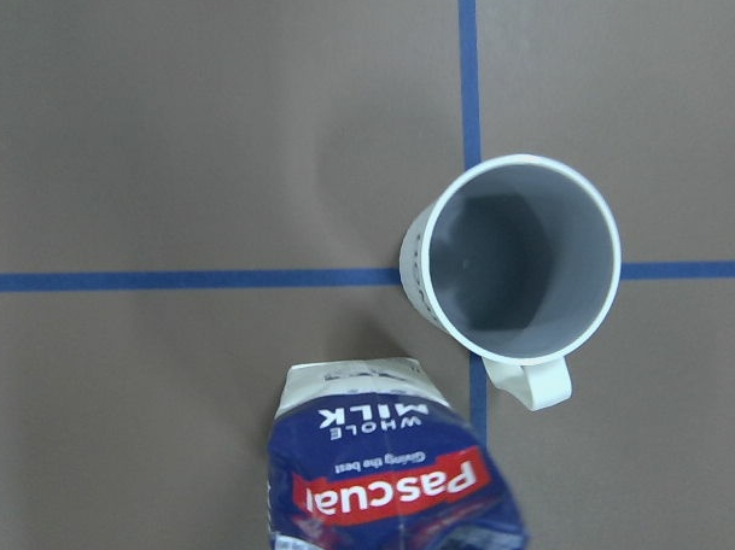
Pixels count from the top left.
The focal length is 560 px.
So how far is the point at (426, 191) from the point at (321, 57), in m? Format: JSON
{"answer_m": 0.106}
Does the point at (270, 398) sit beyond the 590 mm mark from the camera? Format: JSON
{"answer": false}
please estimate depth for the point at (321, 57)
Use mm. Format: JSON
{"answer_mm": 349}
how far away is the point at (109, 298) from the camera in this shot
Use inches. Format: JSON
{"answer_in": 13.1}
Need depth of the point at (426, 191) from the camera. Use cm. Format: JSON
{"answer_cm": 35.5}
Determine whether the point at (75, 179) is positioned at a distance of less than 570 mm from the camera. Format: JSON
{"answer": true}
